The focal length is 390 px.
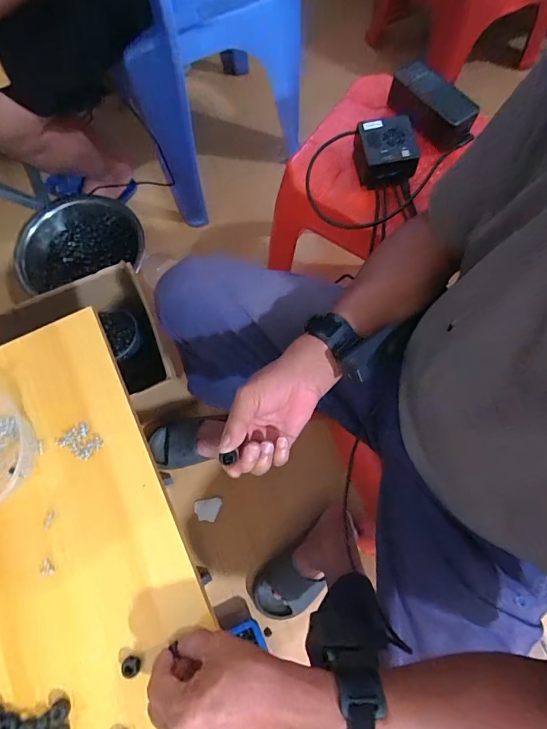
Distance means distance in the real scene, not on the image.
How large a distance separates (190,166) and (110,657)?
933mm

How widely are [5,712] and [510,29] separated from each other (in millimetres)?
1540

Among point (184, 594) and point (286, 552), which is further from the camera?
point (286, 552)

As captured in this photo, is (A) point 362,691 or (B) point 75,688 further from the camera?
(B) point 75,688

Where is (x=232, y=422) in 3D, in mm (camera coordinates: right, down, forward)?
(-39, 55, 368)

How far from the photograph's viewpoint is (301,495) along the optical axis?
33.79 inches

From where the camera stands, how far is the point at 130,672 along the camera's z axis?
36.5 cm

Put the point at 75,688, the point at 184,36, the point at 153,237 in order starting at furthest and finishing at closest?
the point at 153,237, the point at 184,36, the point at 75,688

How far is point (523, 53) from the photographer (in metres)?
1.015

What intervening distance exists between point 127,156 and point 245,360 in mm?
803

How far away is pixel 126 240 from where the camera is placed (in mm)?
1008

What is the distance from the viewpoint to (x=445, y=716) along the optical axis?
0.290 meters

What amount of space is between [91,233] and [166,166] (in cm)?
26.9

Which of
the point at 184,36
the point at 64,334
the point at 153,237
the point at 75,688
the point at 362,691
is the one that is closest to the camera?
the point at 362,691

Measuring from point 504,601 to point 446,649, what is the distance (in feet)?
0.267

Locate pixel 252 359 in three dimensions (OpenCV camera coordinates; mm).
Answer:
(-29, -8, 537)

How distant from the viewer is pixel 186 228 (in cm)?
105.9

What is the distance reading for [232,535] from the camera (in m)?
0.851

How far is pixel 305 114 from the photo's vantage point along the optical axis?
1.153 m

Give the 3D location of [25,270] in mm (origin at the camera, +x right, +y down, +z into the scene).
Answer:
(-611, -231, 953)

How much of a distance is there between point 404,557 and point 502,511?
0.185 metres

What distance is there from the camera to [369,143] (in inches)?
20.41

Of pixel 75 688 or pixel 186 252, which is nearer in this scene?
pixel 75 688
